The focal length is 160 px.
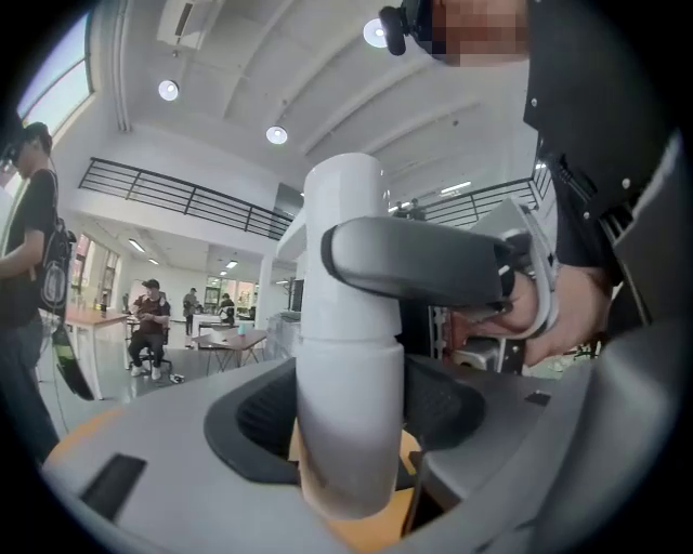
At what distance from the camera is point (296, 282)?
4850 millimetres

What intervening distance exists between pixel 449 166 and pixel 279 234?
827.2 centimetres

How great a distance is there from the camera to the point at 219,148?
4.26m

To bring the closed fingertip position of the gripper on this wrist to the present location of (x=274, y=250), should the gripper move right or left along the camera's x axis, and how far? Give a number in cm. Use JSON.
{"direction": "left", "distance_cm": 261.9}

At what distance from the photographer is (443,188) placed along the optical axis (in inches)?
288.58

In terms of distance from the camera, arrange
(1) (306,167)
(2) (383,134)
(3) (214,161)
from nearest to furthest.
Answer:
1. (3) (214,161)
2. (2) (383,134)
3. (1) (306,167)

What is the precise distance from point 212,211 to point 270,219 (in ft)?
6.68

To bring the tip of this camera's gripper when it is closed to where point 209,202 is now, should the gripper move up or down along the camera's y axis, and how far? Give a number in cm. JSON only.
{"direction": "up", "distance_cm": 232.6}

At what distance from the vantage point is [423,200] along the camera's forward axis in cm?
810.6

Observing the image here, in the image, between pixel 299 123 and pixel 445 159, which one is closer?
pixel 299 123

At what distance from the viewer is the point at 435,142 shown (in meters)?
5.14

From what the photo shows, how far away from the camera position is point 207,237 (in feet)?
13.24

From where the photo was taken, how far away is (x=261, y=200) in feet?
18.35

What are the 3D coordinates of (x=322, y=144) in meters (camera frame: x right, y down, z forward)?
(-1.003, -5.433, 5.831)

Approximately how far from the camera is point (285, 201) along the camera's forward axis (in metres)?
7.22

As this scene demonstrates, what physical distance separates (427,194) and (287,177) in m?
7.16

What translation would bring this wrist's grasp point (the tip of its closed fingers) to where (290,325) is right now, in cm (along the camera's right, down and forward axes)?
(-62.5, 53.8, 161.7)

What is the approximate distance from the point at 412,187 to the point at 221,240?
9044 millimetres

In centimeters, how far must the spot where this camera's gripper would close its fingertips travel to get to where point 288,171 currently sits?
797.8

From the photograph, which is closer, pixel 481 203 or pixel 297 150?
pixel 481 203

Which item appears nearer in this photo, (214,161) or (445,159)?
(214,161)

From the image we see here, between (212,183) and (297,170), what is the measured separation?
11.783 ft

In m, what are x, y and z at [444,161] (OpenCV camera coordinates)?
(4.534, -5.108, 5.982)

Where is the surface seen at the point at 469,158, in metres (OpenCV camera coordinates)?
(5.515, -5.107, 5.356)

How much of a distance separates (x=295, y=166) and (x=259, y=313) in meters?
6.28

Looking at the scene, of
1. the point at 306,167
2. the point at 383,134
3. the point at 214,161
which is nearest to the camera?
the point at 214,161

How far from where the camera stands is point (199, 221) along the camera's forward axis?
3.86m
